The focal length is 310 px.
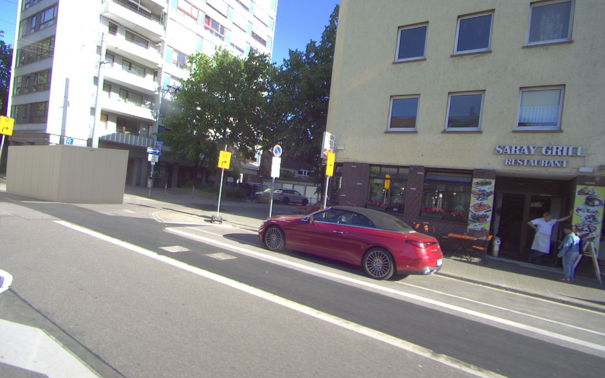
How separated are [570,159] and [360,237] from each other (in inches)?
300

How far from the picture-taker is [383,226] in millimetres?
6941

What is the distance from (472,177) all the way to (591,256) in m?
4.10

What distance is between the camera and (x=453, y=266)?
9.07 m

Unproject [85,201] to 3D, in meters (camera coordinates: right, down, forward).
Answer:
(-10.00, 0.18, 14.23)

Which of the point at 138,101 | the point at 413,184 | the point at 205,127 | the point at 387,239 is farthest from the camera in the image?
the point at 138,101

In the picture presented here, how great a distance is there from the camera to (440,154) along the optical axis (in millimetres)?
11452

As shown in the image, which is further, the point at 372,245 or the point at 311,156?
the point at 311,156

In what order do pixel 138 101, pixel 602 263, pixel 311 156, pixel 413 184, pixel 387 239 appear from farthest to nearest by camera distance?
pixel 138 101 → pixel 311 156 → pixel 413 184 → pixel 602 263 → pixel 387 239

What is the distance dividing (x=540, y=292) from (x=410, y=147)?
6407 mm

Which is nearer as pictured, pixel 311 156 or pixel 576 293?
pixel 576 293

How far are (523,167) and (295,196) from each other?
22918mm

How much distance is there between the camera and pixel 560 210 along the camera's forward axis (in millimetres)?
11785

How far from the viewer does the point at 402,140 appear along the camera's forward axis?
12.2 m

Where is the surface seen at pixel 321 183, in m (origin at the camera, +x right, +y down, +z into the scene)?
(1.15, -0.87, 19.81)

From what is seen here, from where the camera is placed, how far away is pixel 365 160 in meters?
13.0

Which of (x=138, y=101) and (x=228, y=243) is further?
(x=138, y=101)

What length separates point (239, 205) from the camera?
23736 millimetres

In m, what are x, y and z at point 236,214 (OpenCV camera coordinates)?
(-3.58, 0.88, 16.44)

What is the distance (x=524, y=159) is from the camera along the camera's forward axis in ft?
33.1

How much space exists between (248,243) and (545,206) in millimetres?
14460

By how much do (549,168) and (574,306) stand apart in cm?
477

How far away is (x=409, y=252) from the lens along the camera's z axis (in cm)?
639
